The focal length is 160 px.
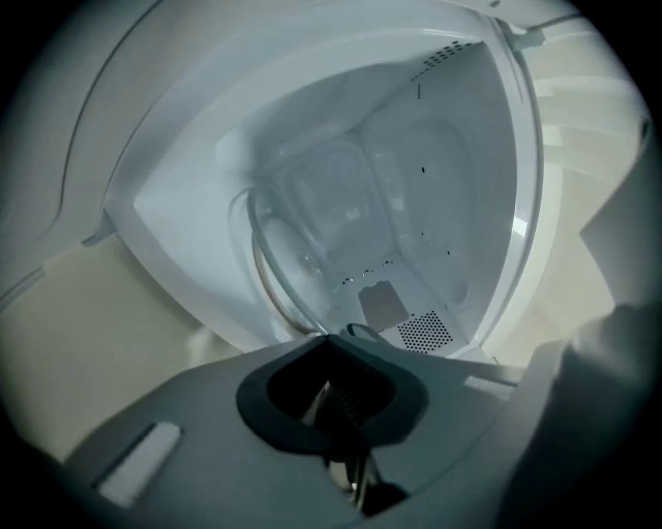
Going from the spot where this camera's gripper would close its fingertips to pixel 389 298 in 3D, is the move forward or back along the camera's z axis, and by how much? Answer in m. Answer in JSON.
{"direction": "forward", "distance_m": 0.161}

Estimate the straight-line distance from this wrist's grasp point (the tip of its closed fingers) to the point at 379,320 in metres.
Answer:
0.162

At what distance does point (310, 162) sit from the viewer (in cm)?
25.1

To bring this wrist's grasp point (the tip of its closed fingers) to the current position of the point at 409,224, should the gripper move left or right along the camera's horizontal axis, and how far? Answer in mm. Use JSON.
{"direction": "right", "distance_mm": 137}

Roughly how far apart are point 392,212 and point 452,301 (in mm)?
188

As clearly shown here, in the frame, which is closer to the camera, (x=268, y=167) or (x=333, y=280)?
(x=268, y=167)

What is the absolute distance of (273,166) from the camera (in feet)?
0.750

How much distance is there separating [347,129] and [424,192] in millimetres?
159

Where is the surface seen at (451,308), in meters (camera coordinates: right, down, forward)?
(0.174, 0.064, 0.184)

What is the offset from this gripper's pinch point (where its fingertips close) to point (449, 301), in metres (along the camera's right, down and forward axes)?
(0.165, 0.001, 0.079)

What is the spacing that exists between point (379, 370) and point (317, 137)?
289mm

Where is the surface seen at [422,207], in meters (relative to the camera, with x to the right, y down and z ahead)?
(0.133, -0.080, 0.196)

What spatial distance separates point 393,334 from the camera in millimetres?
219

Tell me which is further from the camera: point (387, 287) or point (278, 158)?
point (387, 287)

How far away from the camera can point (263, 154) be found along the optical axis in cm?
17.5

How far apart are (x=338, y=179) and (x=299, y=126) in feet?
0.408

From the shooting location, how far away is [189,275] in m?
0.067

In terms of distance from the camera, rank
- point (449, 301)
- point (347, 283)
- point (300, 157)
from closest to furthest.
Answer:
point (449, 301)
point (300, 157)
point (347, 283)

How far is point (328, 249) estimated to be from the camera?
0.343m

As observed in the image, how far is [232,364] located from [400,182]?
28.8cm

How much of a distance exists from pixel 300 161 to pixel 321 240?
0.526 feet

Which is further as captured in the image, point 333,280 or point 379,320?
point 333,280

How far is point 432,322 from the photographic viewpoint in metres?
0.201

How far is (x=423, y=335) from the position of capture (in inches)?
7.65

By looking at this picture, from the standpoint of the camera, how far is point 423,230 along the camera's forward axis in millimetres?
223

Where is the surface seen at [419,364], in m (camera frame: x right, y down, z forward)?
(0.043, 0.048, 0.060)

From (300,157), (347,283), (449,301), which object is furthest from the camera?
(347,283)
